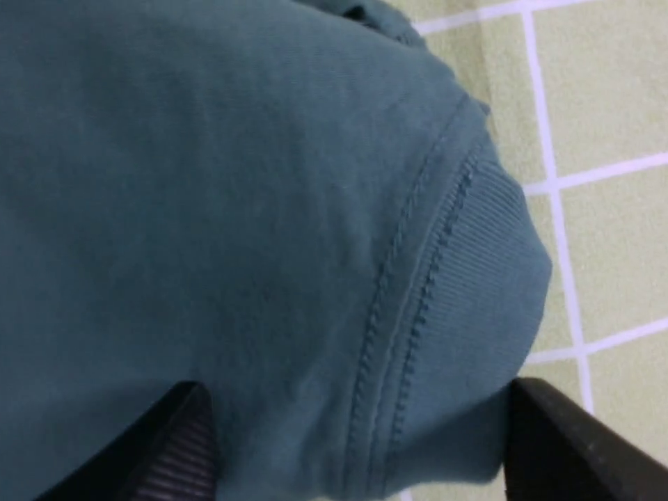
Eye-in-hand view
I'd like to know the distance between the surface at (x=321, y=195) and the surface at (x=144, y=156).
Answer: 0.032 m.
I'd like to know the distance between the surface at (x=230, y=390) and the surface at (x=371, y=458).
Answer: 0.027 m.
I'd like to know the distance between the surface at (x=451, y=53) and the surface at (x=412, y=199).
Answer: 0.051 m.
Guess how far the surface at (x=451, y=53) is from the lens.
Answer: 0.139 m.
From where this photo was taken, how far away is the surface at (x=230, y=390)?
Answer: 0.109 m.
